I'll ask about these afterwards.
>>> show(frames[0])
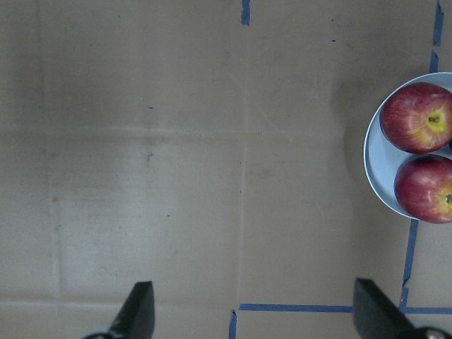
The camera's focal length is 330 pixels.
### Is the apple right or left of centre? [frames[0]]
right

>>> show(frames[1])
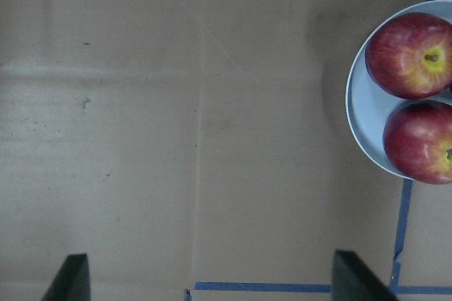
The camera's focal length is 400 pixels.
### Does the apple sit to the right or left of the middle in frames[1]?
right

